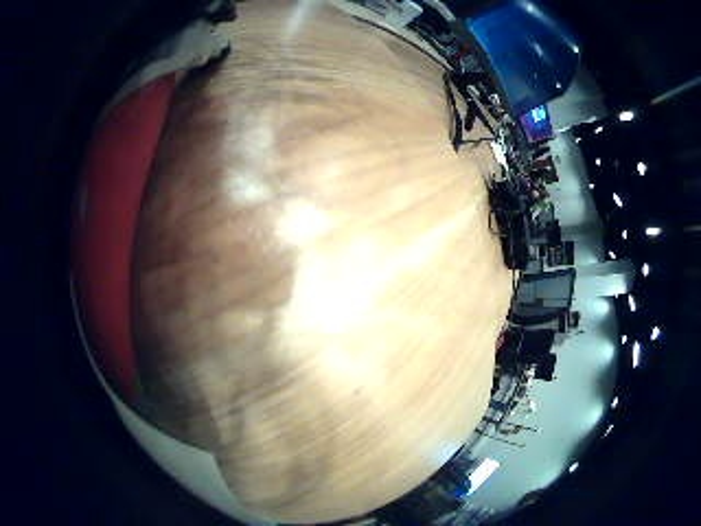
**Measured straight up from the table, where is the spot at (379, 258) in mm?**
about 0 millimeters

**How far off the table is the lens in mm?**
about 46 millimeters

